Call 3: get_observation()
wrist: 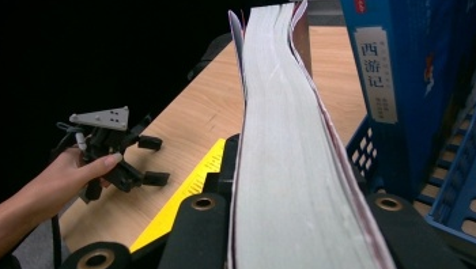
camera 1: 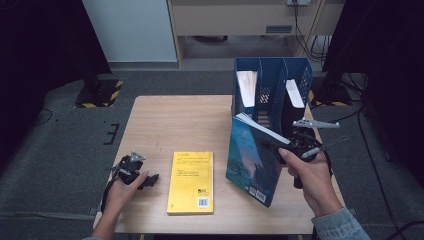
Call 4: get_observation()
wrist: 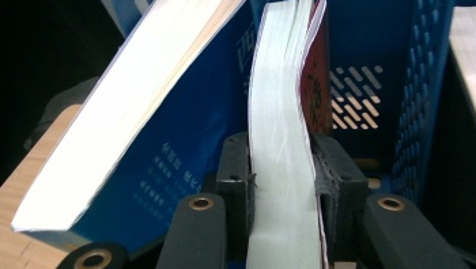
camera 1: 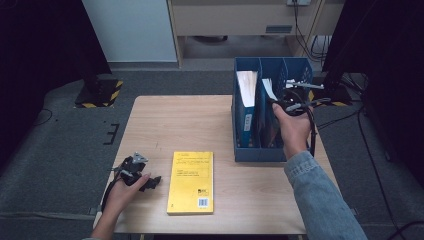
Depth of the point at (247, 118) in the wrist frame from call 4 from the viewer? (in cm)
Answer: 20.8cm
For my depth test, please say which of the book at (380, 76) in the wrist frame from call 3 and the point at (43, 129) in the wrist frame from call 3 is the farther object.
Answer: the point at (43, 129) in the wrist frame from call 3
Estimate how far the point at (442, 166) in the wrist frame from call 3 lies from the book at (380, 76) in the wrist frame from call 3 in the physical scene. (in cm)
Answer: 18.1cm
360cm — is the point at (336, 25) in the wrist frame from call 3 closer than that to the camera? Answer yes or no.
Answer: yes
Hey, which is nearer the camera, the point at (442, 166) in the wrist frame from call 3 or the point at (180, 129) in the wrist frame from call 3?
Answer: the point at (442, 166) in the wrist frame from call 3
